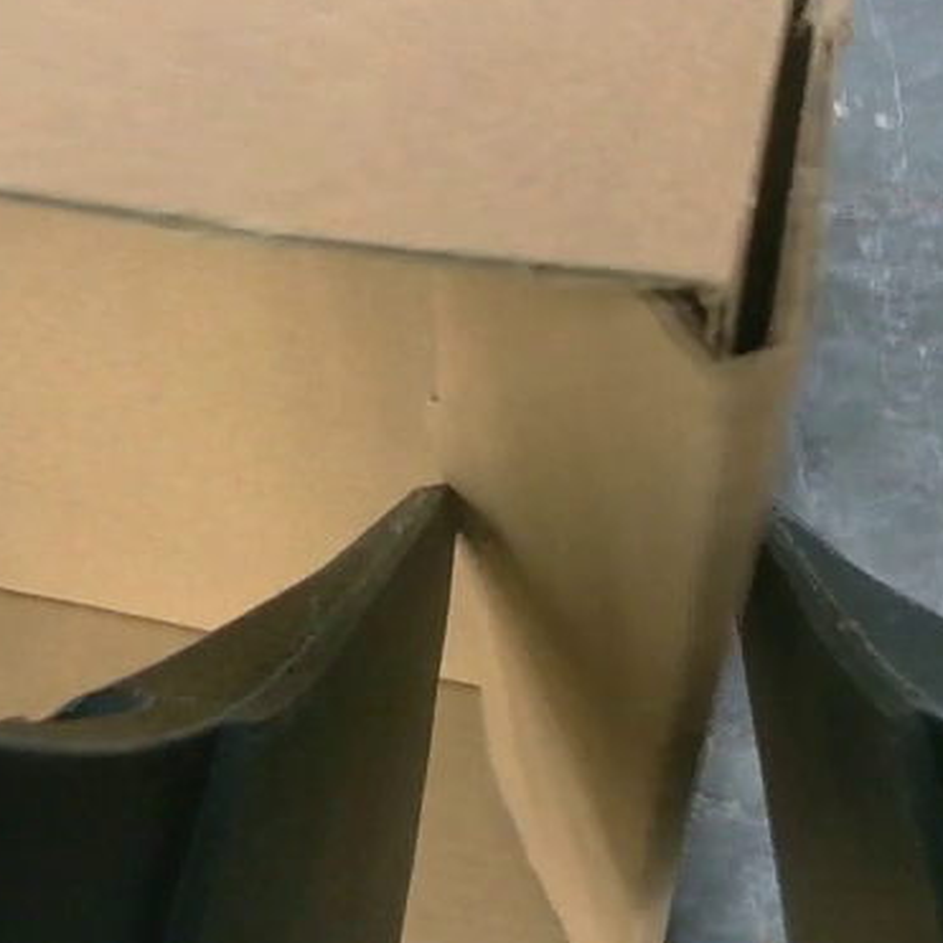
Operator: Am I, at my fingertips, closer than 40 millimeters to the box at (257, 194)? Return a boolean.
Robot: False
